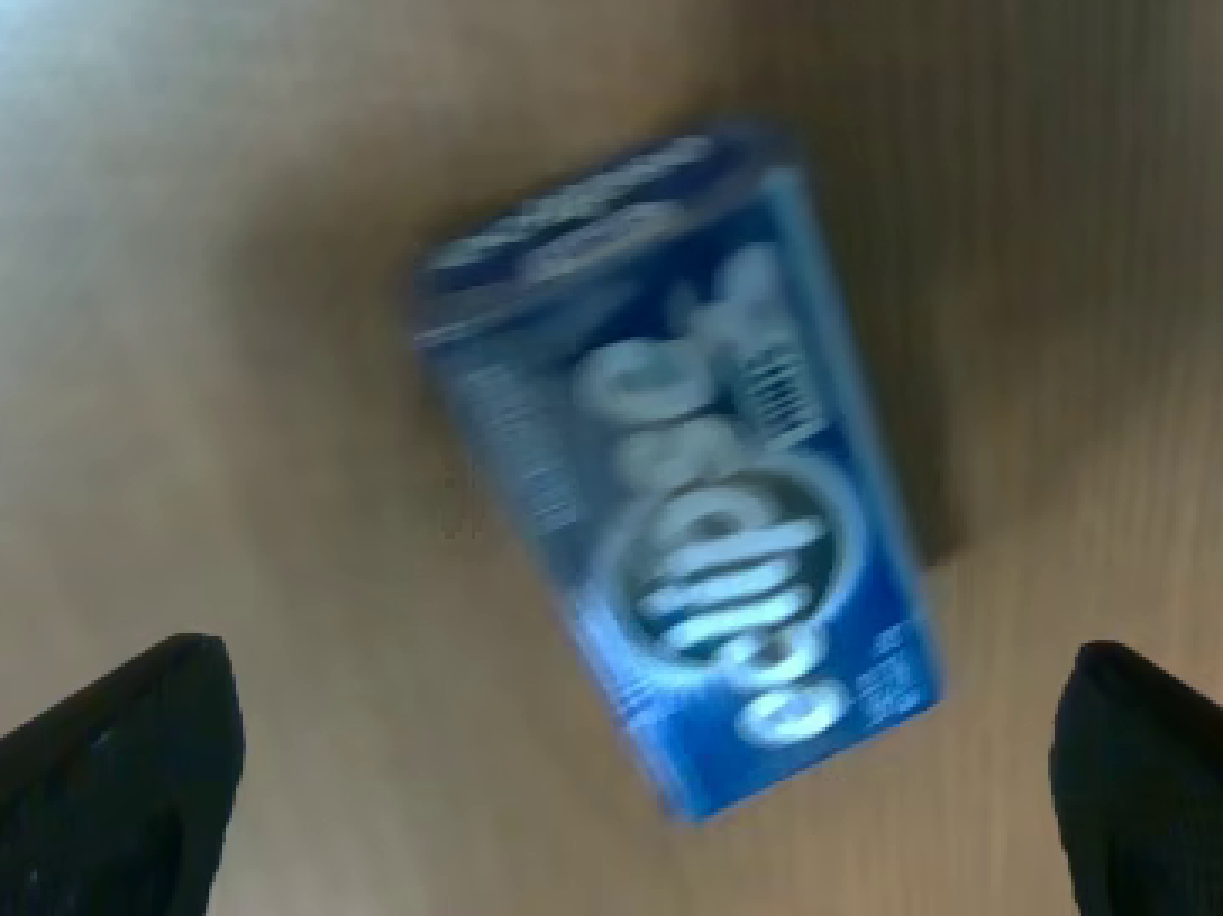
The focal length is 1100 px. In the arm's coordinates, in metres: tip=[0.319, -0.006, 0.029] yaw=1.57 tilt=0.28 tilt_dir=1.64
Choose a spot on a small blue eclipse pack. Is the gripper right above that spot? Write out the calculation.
Small blue eclipse pack: at (635, 321)
Going straight down, the gripper lands at: (576, 565)
Error right in the picture ≈ 0.006 m
Error up in the picture ≈ 0.027 m
Picture right, in the arm's axes = (cos(yaw), sin(yaw)) = (cos(1.57), sin(1.57)) = (0.001, 1.000)
Picture up, in the arm's axes = (-sin(yaw), cos(yaw)) = (-1.000, 0.001)
Move = error right × picture right + error up × picture up = 0.006 × (0.001, 1.000) + 0.027 × (-1.000, 0.001) = (-0.027, 0.006) m
New position = tip + move = (0.319, -0.006) + (-0.027, 0.006) = (0.292, 0.000) m
Distance to move = √((-0.027)² + 0.006²) = 0.028 m
Lined up (within 0.02 m)? 0.028 ≥ 0.02, so no
